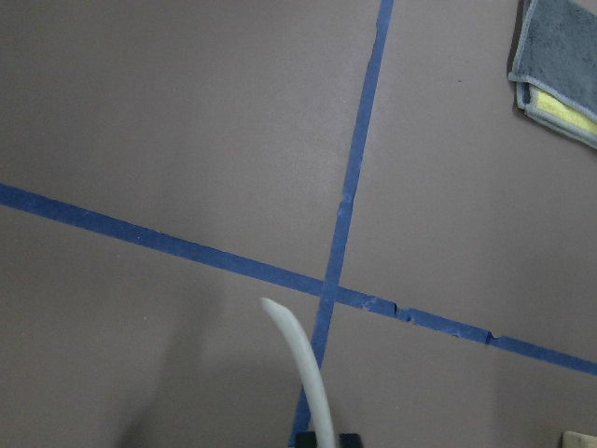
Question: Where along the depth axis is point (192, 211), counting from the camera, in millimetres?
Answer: Somewhere near 240 mm.

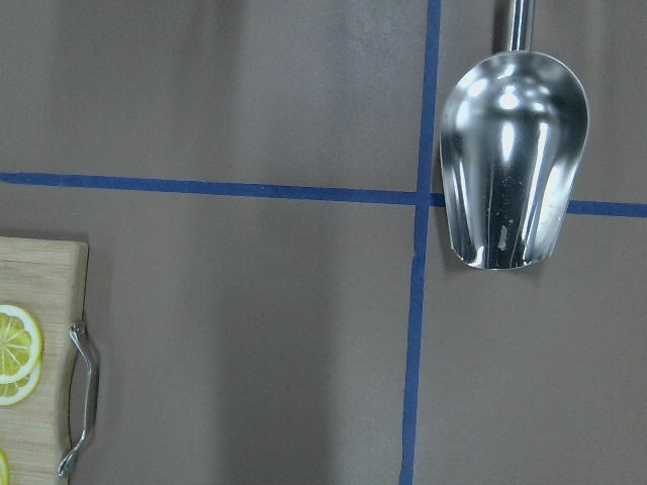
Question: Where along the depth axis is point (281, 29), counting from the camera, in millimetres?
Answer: Somewhere near 384 mm.

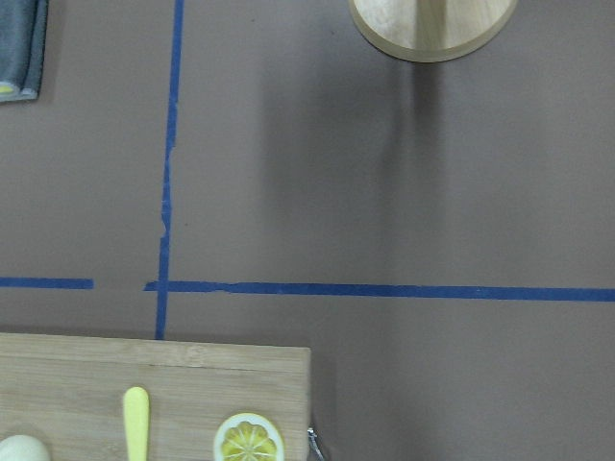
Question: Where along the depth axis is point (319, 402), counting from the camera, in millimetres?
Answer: Somewhere near 375 mm.

